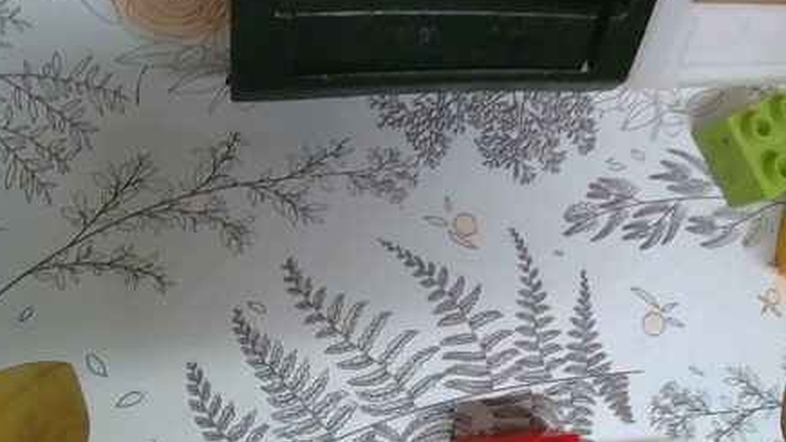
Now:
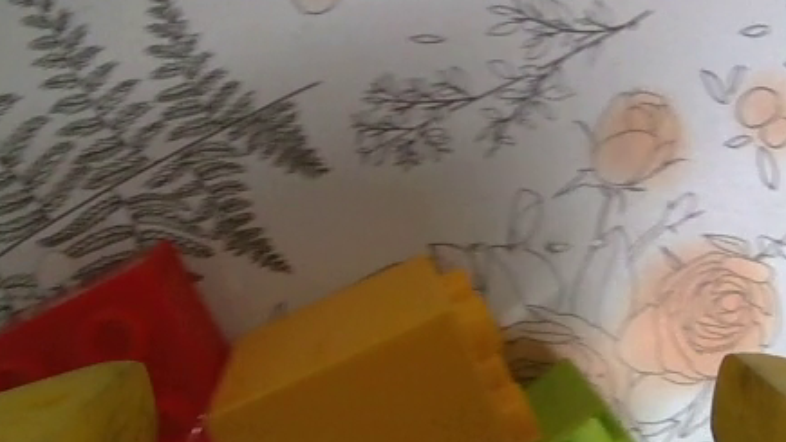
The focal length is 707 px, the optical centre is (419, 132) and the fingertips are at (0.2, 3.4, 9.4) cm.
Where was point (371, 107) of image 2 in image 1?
[662, 396]
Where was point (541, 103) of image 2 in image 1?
[740, 430]
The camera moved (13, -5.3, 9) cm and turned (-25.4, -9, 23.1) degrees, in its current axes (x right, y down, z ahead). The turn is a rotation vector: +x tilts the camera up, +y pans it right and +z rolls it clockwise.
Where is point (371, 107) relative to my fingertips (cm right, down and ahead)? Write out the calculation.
Match in image 1: (662, 396)
Lens distortion: small
With the camera's turn undone = (662, 396) rotated by (25.4, 9, -23.1) degrees = (809, -57)
Parallax in x = 809 - 371 = 438 px
Pixels from centre = 809 - 419 = 390 px
Depth = (focal length * move right - pixels from centre * move ahead) / parallax = (707 * 13 - 390 * 9) / 438 = (9191 - 3510) / 438 = 5681 / 438 = 13.0 cm
Right of the camera = (x - centre x) * depth / focal length = (371 - 419) * 13.0 / 707 = -0.9 cm
Down from the camera = (y - centre y) * depth / focal length = (107 - 132) * 13.0 / 707 = -0.5 cm
Offset = (right, down, depth) - fingertips = (-0.9, -0.5, 13.0) - (0.2, 3.4, 9.4) = (-1.1, -3.9, 3.6) cm
Between the fingers? no
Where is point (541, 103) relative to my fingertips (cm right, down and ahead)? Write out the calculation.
Match in image 1: (740, 430)
Lens distortion: small
With the camera's turn undone = (740, 430) rotated by (25.4, 9, -23.1) degrees = (901, -57)
Parallax in x = 901 - 541 = 360 px
Pixels from centre = 901 - 419 = 482 px
Depth = (focal length * move right - pixels from centre * move ahead) / parallax = (707 * 13 - 482 * 9) / 360 = (9191 - 4338) / 360 = 4853 / 360 = 13.5 cm
Right of the camera = (x - centre x) * depth / focal length = (541 - 419) * 13.5 / 707 = 2.3 cm
Down from the camera = (y - centre y) * depth / focal length = (103 - 132) * 13.5 / 707 = -0.6 cm
Offset = (right, down, depth) - fingertips = (2.3, -0.6, 13.5) - (0.2, 3.4, 9.4) = (2.1, -4.0, 4.1) cm
Between the fingers? no
